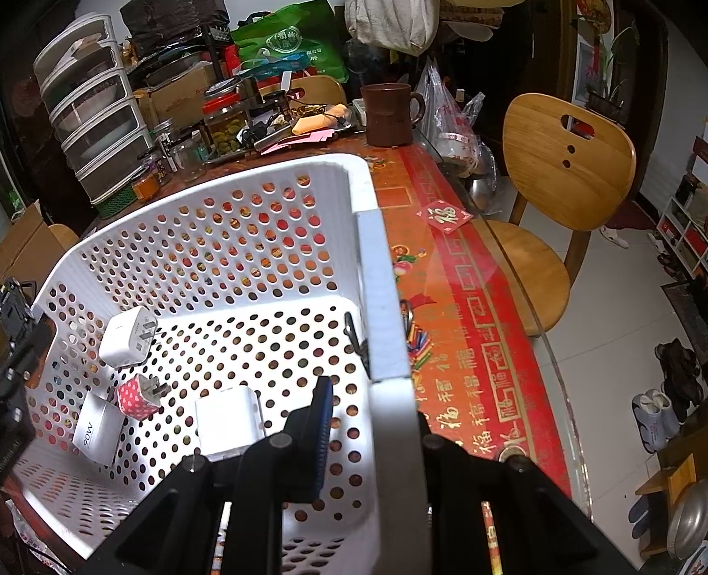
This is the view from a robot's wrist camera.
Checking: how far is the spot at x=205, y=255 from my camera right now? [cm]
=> 21.0 cm.
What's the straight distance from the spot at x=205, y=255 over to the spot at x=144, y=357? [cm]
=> 12.3 cm.
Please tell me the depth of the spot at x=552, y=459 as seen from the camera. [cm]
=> 13.7 cm.
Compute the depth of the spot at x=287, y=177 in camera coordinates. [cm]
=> 16.9 cm.
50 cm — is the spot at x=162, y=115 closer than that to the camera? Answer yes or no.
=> No.
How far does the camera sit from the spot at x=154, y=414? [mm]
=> 181 mm.
